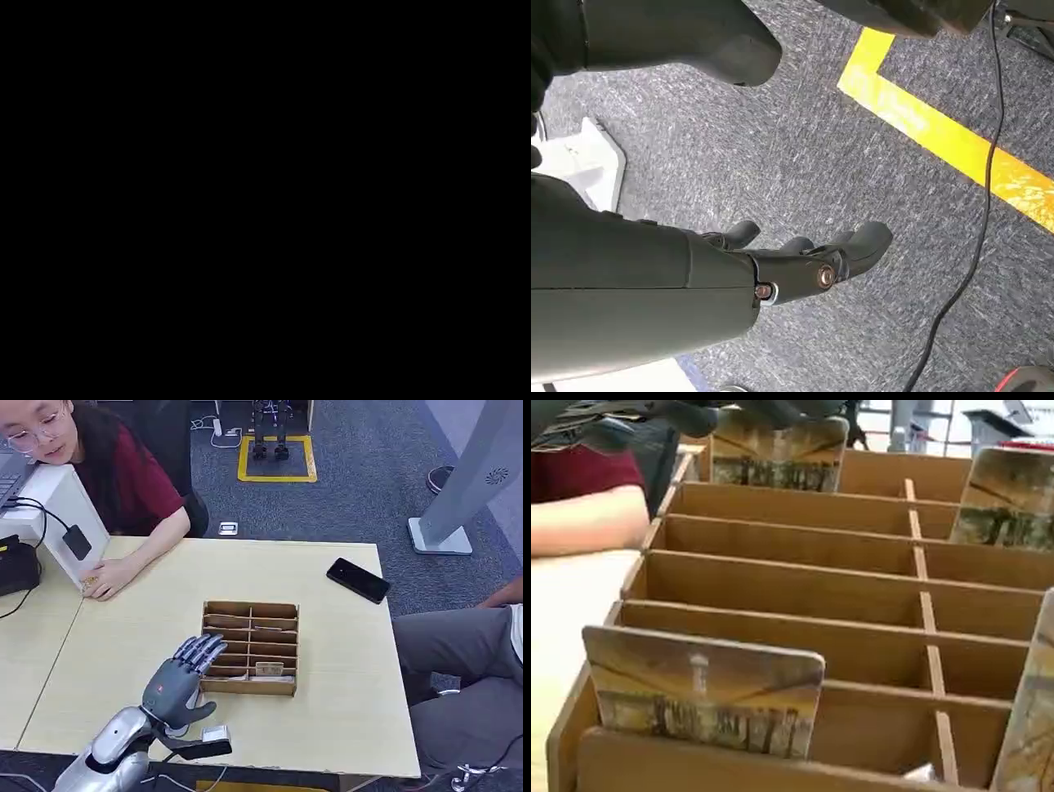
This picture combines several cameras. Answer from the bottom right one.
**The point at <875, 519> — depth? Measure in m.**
0.238 meters from the camera.

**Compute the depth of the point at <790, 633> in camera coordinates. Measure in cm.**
The point at <790, 633> sits about 18.3 centimeters away.

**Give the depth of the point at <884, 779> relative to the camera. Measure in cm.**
Around 14.4 centimeters.

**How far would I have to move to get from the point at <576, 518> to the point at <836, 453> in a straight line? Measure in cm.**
They're about 40.0 centimeters apart.

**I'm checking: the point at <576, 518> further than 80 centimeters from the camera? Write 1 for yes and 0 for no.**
0

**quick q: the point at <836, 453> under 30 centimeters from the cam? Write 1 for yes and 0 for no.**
1

